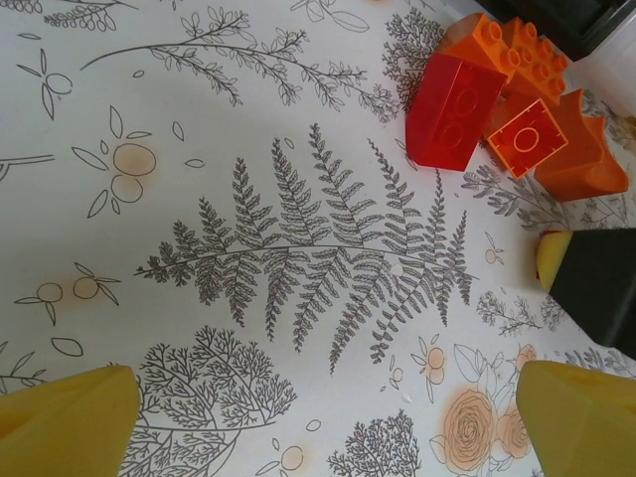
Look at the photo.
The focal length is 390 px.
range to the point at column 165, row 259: 0.130 m
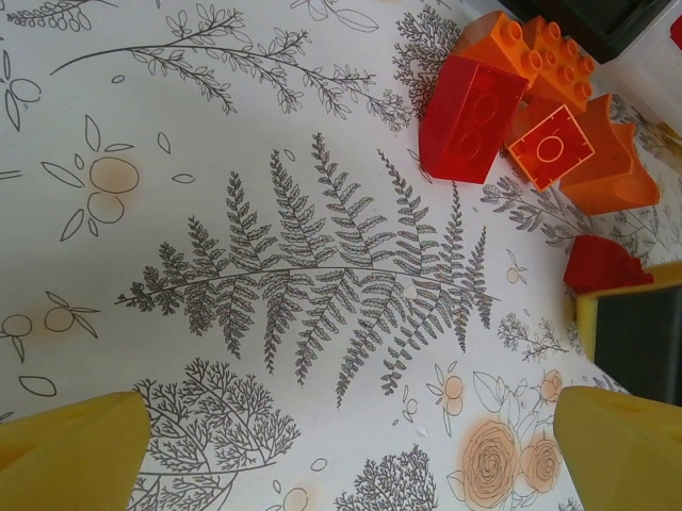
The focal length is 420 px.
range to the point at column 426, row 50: 0.193 m
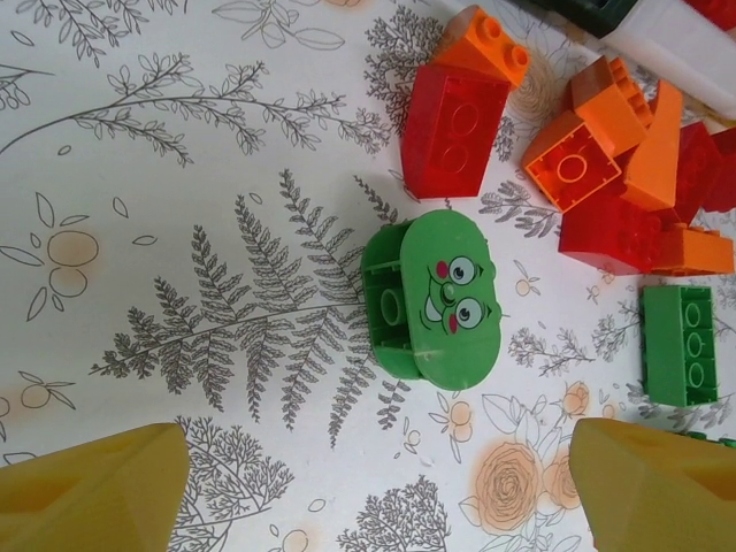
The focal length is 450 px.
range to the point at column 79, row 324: 0.132 m
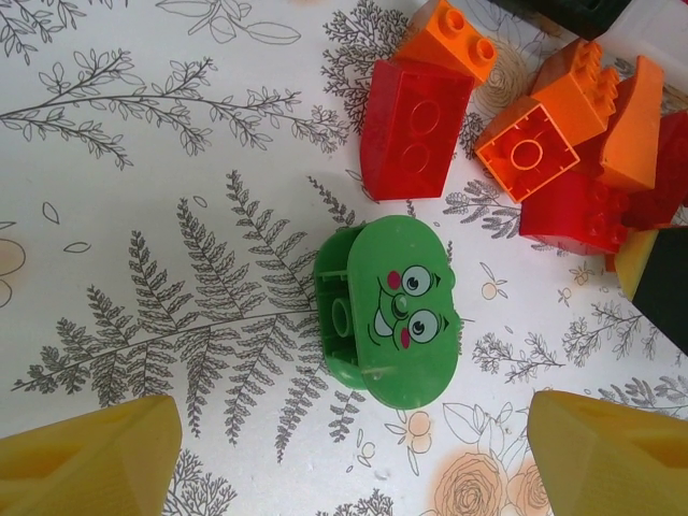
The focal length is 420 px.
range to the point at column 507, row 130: 0.181 m
